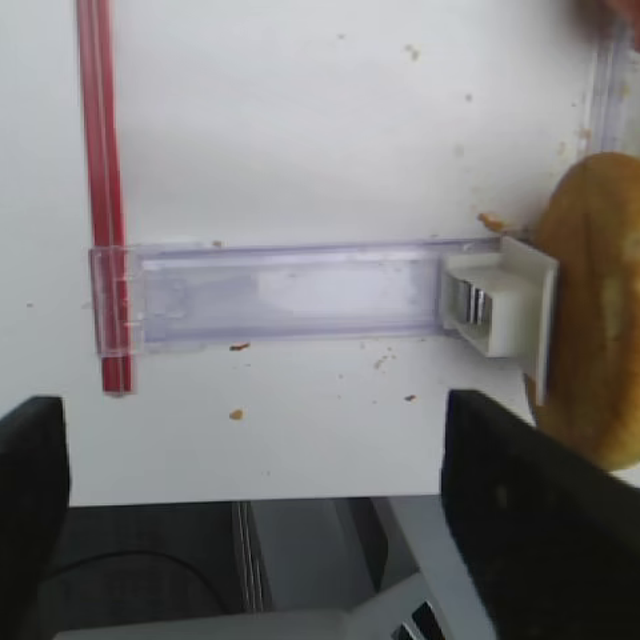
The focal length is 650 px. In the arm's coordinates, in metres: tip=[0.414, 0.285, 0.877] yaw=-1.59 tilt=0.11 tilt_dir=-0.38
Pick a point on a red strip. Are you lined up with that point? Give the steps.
Red strip: pixel (95, 27)
Where the gripper would land: (239, 281)
Offset right in the image ≈ -0.045 m
Offset up in the image ≈ 0.083 m
Image right, in the arm's axes = (cos(yaw), sin(yaw)) = (cos(-1.59), sin(-1.59)) = (-0.019, -1.000)
Image up, in the arm's axes = (-sin(yaw), cos(yaw)) = (1.000, -0.019)
Move = offset right × image right + offset up × image up = -0.045 × (-0.019, -1.000) + 0.083 × (1.000, -0.019) = (0.084, 0.043) m
Target = tip + move = (0.414, 0.285) + (0.084, 0.043) = (0.498, 0.328) m
Distance to move = √(0.084² + 0.043²) = 0.094 m
Lined up (within 0.02 m)? 0.094 ≥ 0.02, so no
